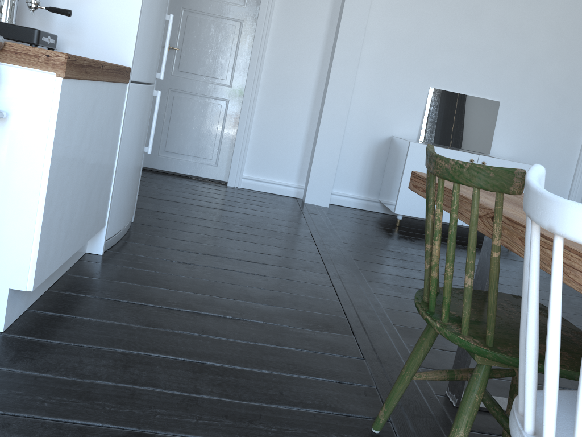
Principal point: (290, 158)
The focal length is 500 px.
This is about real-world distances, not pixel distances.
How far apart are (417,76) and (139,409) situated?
3.92 m

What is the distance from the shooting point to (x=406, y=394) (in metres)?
1.64

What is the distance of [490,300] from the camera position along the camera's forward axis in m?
1.03

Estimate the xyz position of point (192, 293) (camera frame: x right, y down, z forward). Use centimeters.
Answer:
(-41, 57, 211)

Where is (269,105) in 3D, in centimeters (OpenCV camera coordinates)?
(-20, -48, 455)

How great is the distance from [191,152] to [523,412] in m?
4.03

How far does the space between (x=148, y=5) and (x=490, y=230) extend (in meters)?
1.82

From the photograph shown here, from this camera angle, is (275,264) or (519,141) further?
(519,141)

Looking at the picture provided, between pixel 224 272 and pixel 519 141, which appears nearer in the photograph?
pixel 224 272

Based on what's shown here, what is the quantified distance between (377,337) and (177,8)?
3.44m

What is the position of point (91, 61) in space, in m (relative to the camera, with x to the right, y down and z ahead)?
(-0.67, -0.33, 1.68)

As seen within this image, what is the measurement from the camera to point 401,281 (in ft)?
9.21

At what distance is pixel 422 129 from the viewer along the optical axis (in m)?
4.64

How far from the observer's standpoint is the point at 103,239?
2.32 m

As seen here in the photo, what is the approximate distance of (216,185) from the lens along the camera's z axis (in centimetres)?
450

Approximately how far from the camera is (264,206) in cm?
404

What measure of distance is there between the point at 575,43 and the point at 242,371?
14.9ft

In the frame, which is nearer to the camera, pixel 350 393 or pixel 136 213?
pixel 350 393

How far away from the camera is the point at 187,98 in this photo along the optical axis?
14.9ft

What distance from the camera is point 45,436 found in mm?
1164

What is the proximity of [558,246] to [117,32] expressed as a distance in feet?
6.64

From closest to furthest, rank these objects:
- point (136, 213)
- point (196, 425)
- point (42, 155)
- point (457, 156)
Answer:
point (196, 425) < point (42, 155) < point (136, 213) < point (457, 156)

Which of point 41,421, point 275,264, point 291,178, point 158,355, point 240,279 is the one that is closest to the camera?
point 41,421
